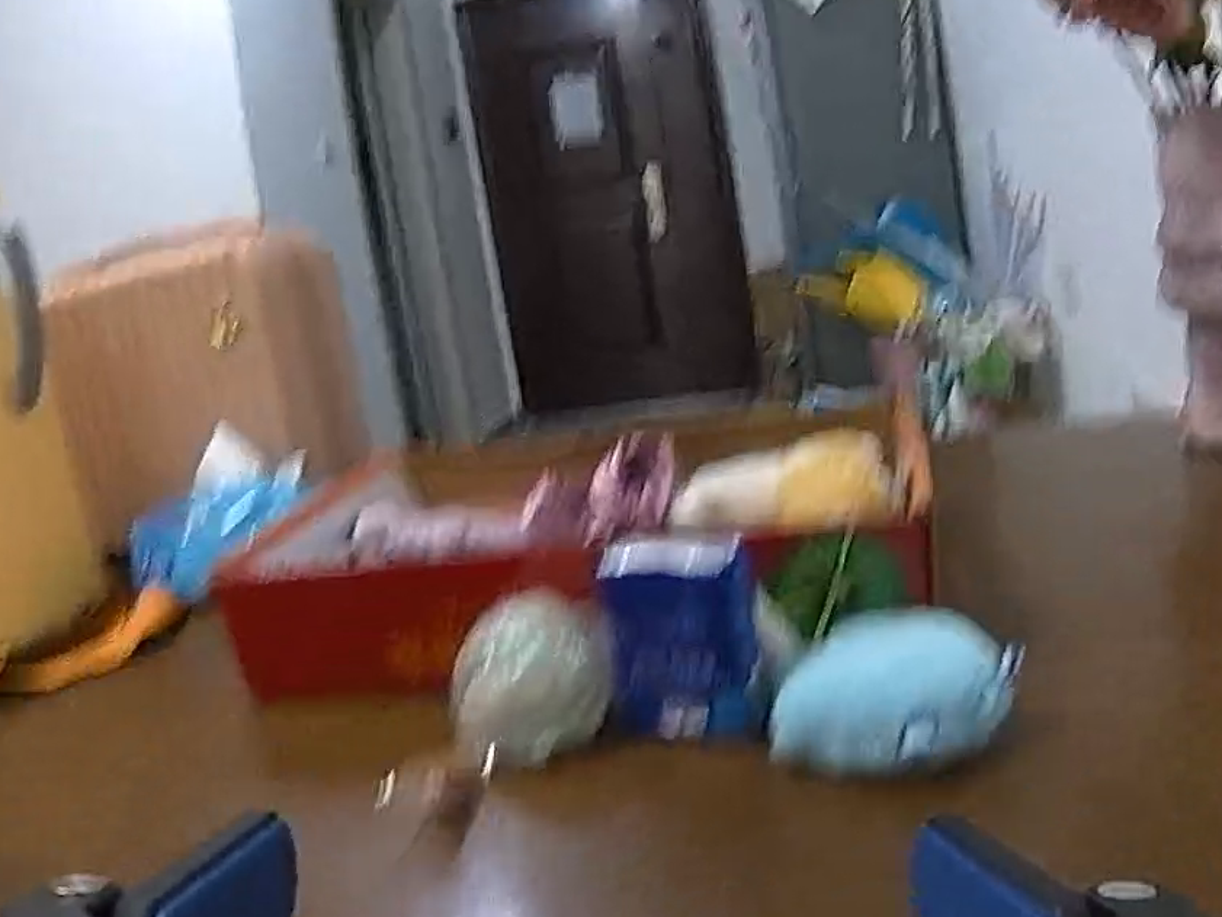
Estimate the camera's range to the light blue plush.
(A) 182.2 centimetres
(B) 61.0 centimetres
(C) 105.4 centimetres
(D) 35.3 centimetres
-> (D)
Planning a pinch grasp: is the light blue plush narrower than the 4 centimetres finger gap?
(A) No
(B) Yes
-> (A)
how wide the pale green soft ball is?
(A) 12.6 centimetres
(B) 24.8 centimetres
(C) 48.8 centimetres
(D) 6.4 centimetres
-> (D)
Is the blue tissue pack more than 10 centimetres wide, edge to edge?
(A) No
(B) Yes
-> (A)
How far would I have to move to get from the red cardboard box located at (374, 631) to the pale green soft ball located at (536, 675) in a straight line?
(A) 10.8 centimetres
(B) 15.2 centimetres
-> (A)
Quick one: depth of the blue tissue pack?
(A) 39.6 centimetres
(B) 18.1 centimetres
-> (A)
